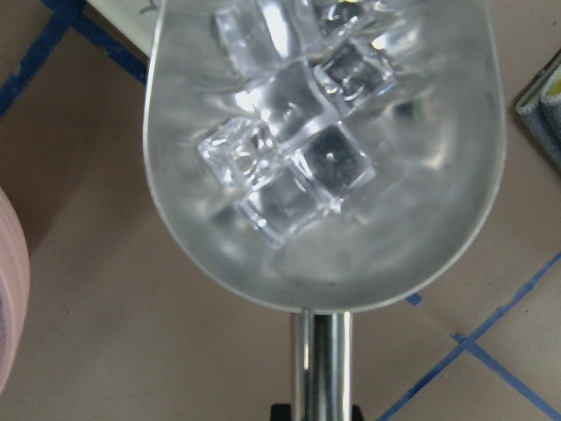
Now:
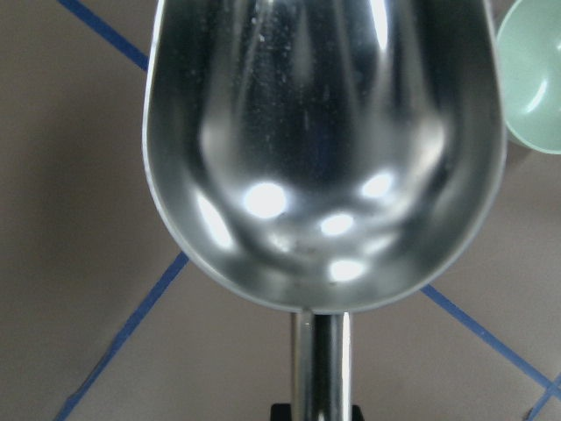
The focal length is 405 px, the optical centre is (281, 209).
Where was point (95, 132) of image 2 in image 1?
hidden
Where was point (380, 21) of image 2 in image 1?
out of view
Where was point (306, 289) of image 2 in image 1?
moved
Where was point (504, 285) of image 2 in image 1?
out of view
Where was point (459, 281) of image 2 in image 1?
out of view
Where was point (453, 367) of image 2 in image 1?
out of view
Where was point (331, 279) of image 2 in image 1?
moved
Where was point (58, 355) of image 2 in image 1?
out of view
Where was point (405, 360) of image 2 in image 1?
out of view
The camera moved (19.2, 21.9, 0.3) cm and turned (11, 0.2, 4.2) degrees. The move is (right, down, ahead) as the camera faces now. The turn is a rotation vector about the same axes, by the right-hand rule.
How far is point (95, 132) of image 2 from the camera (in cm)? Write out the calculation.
Match in image 1: hidden, so can't triangulate
Depth by eye ~ 30.6 cm
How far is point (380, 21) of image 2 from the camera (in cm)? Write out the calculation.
Match in image 1: out of view, so can't triangulate
Depth by eye ~ 14.4 cm
